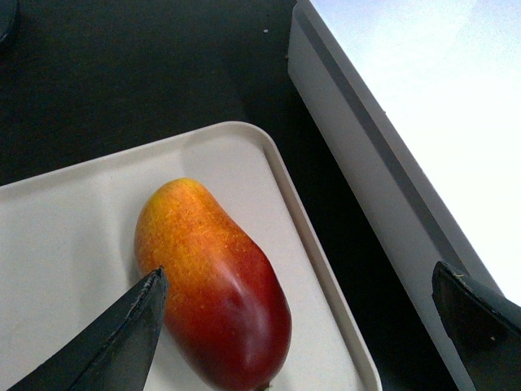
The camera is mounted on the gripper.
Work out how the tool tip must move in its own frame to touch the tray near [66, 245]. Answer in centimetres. left by 14.1, down by 6.3 and forward by 9.6
